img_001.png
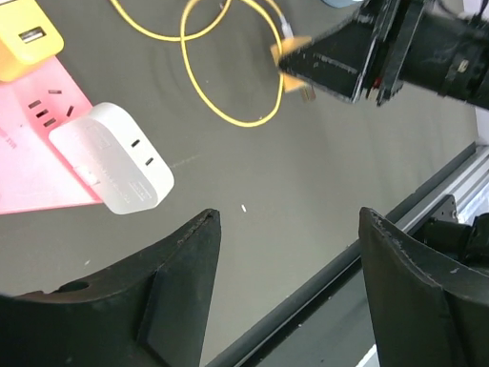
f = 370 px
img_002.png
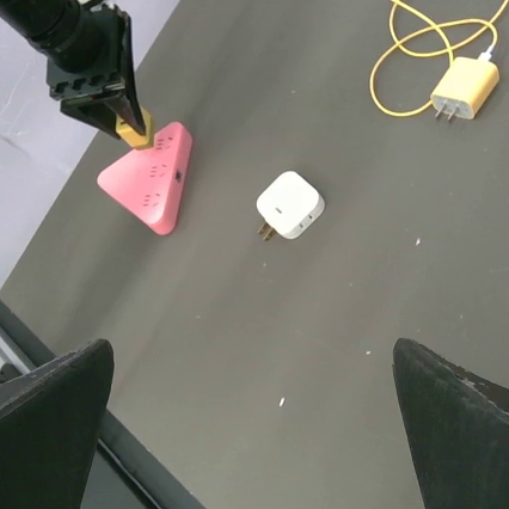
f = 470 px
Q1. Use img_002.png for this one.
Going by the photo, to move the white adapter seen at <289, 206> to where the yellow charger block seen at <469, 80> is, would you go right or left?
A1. right

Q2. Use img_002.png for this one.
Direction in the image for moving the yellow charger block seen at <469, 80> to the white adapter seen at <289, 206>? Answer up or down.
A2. down

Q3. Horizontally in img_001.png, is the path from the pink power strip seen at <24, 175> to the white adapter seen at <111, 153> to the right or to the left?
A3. right

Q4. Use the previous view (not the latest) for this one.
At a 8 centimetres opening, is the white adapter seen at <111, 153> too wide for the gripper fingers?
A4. no

